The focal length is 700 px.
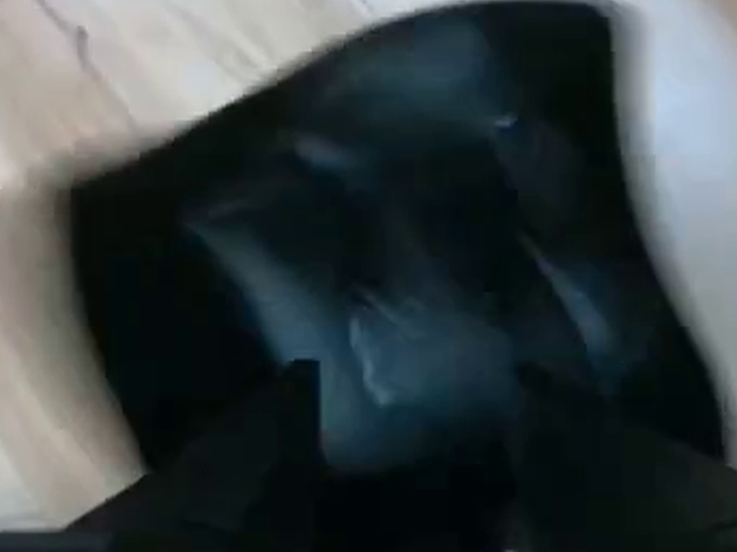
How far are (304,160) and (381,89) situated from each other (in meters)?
0.020

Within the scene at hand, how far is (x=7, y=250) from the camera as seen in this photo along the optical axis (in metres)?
0.160

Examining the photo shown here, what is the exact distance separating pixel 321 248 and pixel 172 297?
33mm

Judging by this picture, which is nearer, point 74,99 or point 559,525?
point 559,525

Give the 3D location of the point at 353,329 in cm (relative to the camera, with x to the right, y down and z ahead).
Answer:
(-0.3, 1.0, 12.6)

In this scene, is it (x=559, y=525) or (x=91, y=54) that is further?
(x=91, y=54)

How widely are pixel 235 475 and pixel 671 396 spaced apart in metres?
0.083

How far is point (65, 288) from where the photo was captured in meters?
0.156

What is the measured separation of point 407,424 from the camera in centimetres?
12.4

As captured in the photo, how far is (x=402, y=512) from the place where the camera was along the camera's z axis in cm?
12.6

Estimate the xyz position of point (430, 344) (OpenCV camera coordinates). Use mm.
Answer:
(11, 12, 124)

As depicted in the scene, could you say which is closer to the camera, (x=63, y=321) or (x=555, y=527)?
(x=555, y=527)

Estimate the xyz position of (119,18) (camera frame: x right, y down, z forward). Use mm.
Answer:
(-55, -56, 151)

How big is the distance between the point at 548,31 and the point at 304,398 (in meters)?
0.080

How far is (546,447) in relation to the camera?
0.295ft

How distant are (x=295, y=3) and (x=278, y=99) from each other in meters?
0.021

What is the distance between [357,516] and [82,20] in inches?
4.75

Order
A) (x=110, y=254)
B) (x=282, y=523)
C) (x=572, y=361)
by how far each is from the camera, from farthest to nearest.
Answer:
(x=110, y=254)
(x=572, y=361)
(x=282, y=523)

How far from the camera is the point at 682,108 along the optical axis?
0.123 metres

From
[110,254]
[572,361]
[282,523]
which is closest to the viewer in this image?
[282,523]

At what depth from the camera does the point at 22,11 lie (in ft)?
0.517

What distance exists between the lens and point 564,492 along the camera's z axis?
0.281 ft

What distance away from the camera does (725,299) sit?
122 millimetres
